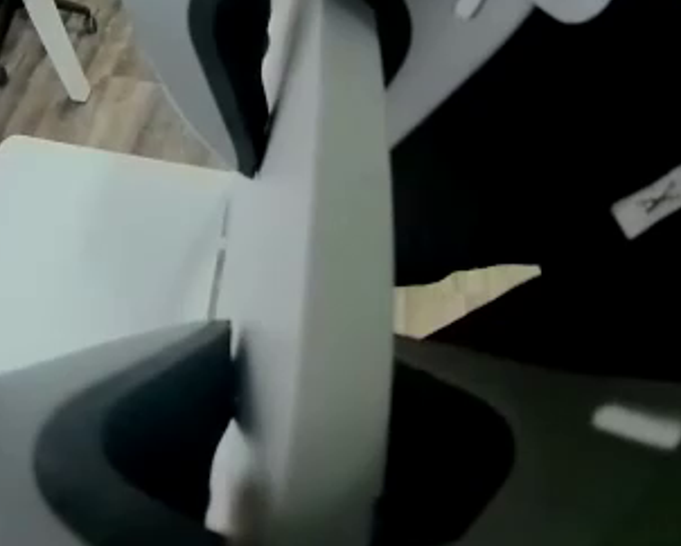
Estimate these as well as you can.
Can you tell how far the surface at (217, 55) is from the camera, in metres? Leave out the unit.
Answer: 0.067
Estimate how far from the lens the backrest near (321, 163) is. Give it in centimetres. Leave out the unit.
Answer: 6.7
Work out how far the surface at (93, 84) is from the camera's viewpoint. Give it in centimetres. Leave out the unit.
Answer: 74.3
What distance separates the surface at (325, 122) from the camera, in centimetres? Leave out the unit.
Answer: 6.8
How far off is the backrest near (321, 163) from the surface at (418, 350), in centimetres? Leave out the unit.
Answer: 5.2
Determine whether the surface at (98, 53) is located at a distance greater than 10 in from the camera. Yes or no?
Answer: Yes
